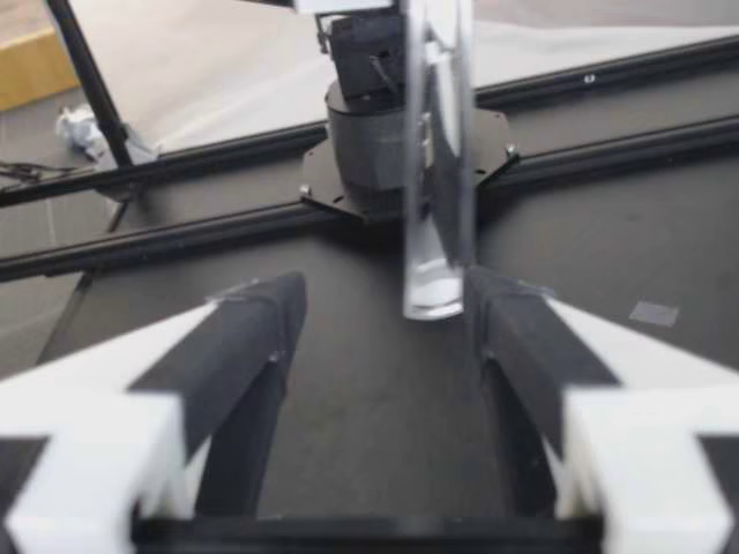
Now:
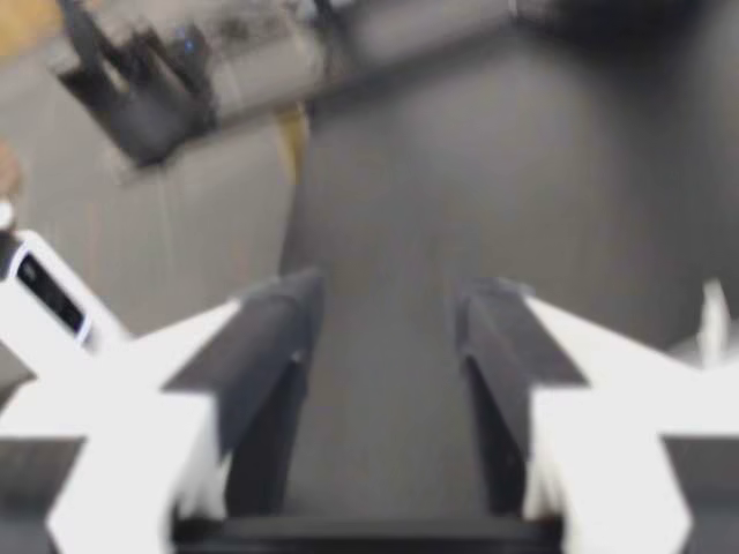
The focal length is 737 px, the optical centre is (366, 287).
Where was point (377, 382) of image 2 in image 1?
out of view
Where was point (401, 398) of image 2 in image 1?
out of view
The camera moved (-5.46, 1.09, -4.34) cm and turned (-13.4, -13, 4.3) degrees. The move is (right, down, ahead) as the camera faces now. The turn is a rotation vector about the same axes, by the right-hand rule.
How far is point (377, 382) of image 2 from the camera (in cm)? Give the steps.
Same point in image 1: out of view, so can't triangulate
Estimated depth ≈ 51.4 cm
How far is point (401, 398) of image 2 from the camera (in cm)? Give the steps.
Same point in image 1: out of view, so can't triangulate
Estimated depth ≈ 49.5 cm
